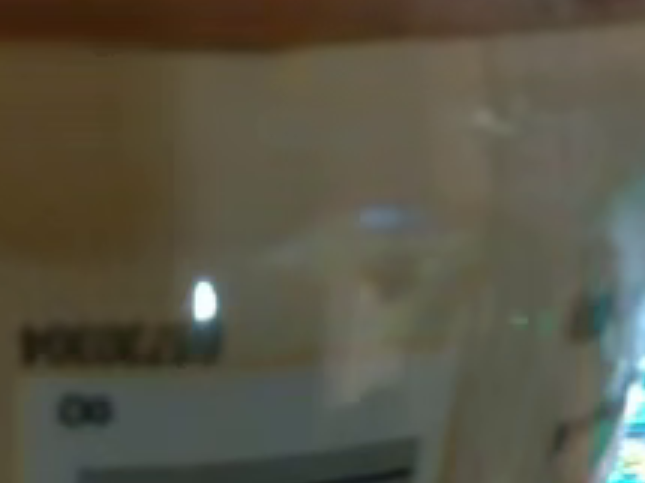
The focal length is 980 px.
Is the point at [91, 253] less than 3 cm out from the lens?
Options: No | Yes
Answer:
No
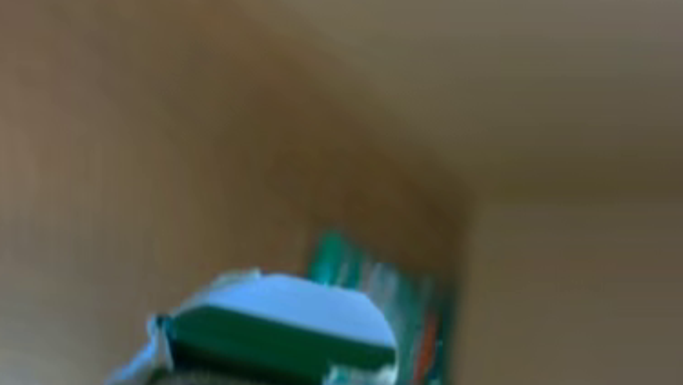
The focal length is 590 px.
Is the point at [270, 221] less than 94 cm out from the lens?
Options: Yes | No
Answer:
Yes
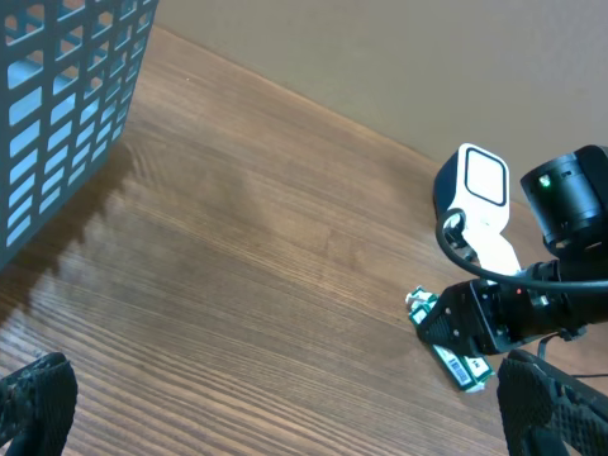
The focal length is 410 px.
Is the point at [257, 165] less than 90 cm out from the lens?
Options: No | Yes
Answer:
Yes
